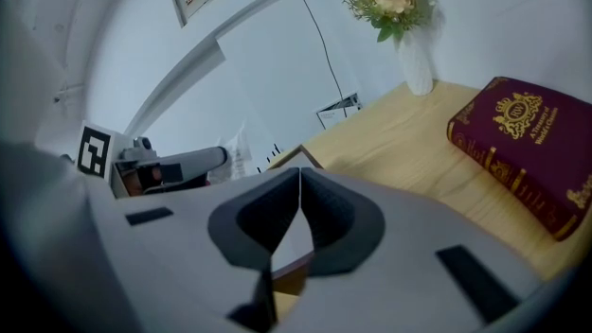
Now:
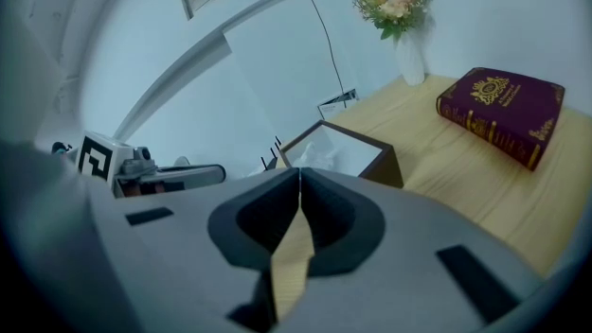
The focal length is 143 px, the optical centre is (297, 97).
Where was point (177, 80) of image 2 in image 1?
[175, 88]
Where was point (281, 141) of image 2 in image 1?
[280, 150]
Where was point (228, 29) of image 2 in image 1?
[221, 35]
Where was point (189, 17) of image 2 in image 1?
[183, 24]
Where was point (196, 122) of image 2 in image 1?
[195, 129]
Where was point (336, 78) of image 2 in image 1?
[334, 82]
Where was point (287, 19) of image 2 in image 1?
[280, 21]
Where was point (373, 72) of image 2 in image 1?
[375, 75]
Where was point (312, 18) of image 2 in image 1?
[307, 19]
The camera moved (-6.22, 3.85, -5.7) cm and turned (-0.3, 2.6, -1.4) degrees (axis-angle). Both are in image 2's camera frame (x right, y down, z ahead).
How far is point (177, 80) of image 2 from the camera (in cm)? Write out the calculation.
Same point in image 1: (175, 88)
Lens distortion: too large to triangulate
Estimated depth ~ 104.2 cm
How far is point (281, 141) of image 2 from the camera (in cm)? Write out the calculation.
Same point in image 1: (280, 150)
Lens distortion: small
Corrected for the turn = (280, 150) rotated by (0.3, -2.6, 1.4) degrees = (272, 149)
Shift in x = 272 - 281 = -9 px, too small to triangulate
Estimated depth ~ 106.2 cm
